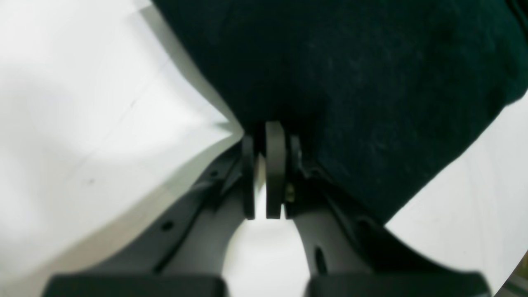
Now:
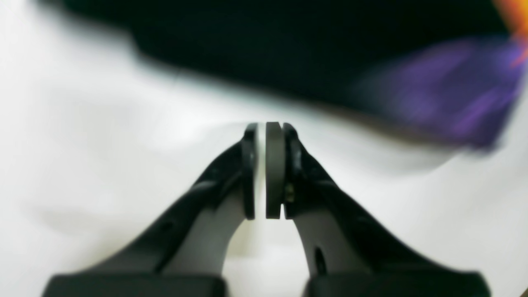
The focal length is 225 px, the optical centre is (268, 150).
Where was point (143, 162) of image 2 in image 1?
[69, 186]
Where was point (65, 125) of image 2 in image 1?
out of view
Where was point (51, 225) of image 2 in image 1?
out of view
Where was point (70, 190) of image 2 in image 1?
out of view
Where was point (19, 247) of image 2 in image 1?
out of view
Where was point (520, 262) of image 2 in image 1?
out of view
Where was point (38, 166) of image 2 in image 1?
out of view
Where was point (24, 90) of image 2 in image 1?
out of view
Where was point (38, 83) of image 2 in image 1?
out of view
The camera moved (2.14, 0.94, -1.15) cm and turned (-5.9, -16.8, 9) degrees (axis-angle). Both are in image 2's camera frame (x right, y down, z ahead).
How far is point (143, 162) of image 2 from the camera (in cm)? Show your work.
In image 1: (69, 186)
Lens distortion: small
With the camera's turn undone = (69, 186) rotated by (5.9, 16.8, -9) degrees = (171, 179)
Shift in x = 171 - 143 = 28 px
Pixels from centre = 171 - 268 = -97 px
Depth = (focal length * move right - pixels from centre * move ahead) / shift = (225 * 2.14 - (-97) * (-1.15)) / 28 = (481.5 - 111.55) / 28 = 369.95 / 28 = 13.2 cm
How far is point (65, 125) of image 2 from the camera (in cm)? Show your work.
In image 1: out of view, so can't triangulate
Estimated depth: about 14.1 cm
